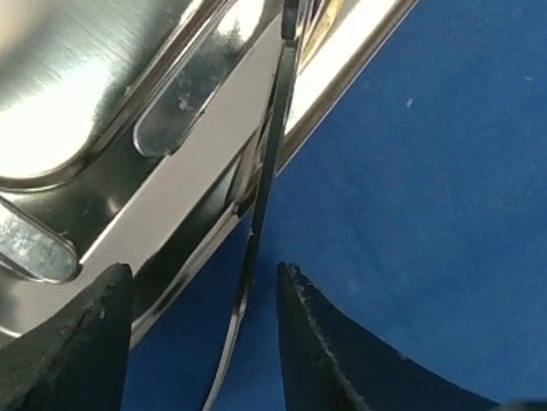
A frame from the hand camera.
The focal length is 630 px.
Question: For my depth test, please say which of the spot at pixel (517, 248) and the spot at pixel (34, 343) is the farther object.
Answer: spot at pixel (517, 248)

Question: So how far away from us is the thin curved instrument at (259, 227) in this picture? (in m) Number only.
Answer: 0.159

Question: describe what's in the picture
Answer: A thin curved metal piece crosses the edge of a shiny metal tray resting on a blue surface, with black gripper parts at the bottom.

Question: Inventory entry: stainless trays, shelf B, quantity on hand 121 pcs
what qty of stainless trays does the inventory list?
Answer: The inventory lists 121 pcs.

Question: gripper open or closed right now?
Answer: It's open.

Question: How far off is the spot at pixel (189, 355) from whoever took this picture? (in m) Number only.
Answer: 0.164

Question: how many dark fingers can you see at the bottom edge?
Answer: There are two dark fingers at the bottom edge.

